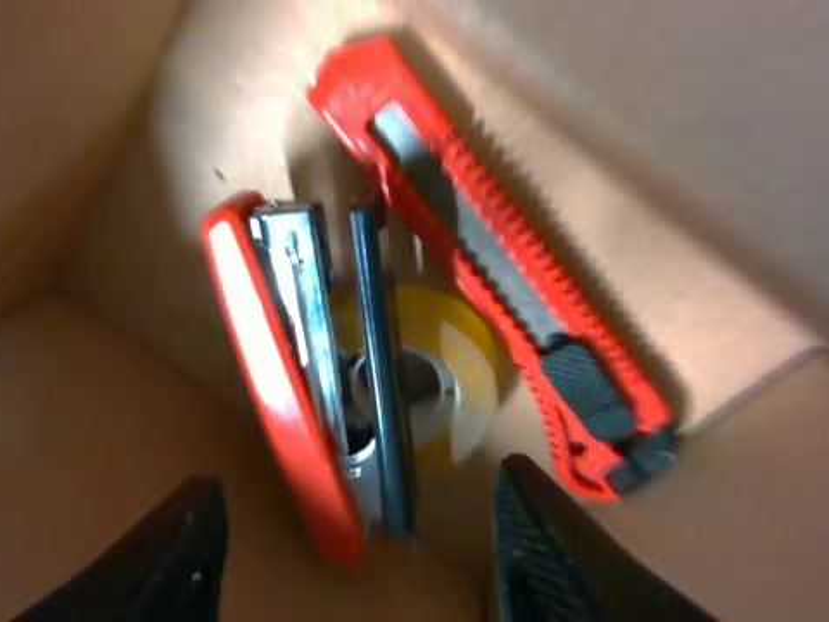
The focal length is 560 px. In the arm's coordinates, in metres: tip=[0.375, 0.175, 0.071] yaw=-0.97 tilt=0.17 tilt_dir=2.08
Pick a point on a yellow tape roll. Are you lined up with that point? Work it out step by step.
Yellow tape roll: at (448, 346)
Where the gripper would land: (374, 378)
Offset right in the picture ≈ 0.019 m
Offset up in the picture ≈ 0.001 m
Picture right, in the arm's axes = (cos(yaw), sin(yaw)) = (cos(-0.97), sin(-0.97)) = (0.565, -0.825)
Picture up, in the arm's axes = (-sin(yaw), cos(yaw)) = (0.825, 0.565)
Move = offset right × picture right + offset up × picture up = 0.019 × (0.565, -0.825) + 0.001 × (0.825, 0.565) = (0.012, -0.015) m
Goal = tip + move = (0.375, 0.175) + (0.012, -0.015) = (0.387, 0.160) m
Distance to move = √(0.012² + (-0.015)²) = 0.019 m
Lined up (within 0.02 m)? 0.019 < 0.02, so yes
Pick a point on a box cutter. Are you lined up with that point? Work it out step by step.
Box cutter: at (601, 405)
Where the gripper would land: (374, 378)
Offset right in the picture ≈ 0.061 m
Offset up in the picture ≈ -0.015 m
Picture right, in the arm's axes = (cos(yaw), sin(yaw)) = (cos(-0.97), sin(-0.97)) = (0.565, -0.825)
Picture up, in the arm's axes = (-sin(yaw), cos(yaw)) = (0.825, 0.565)
Move = offset right × picture right + offset up × picture up = 0.061 × (0.565, -0.825) + (-0.015) × (0.825, 0.565) = (0.022, -0.059) m
Goal = tip + move = (0.375, 0.175) + (0.022, -0.059) = (0.397, 0.116) m
Distance to move = √(0.022² + (-0.059)²) = 0.063 m
Lined up (within 0.02 m)? 0.063 ≥ 0.02, so no
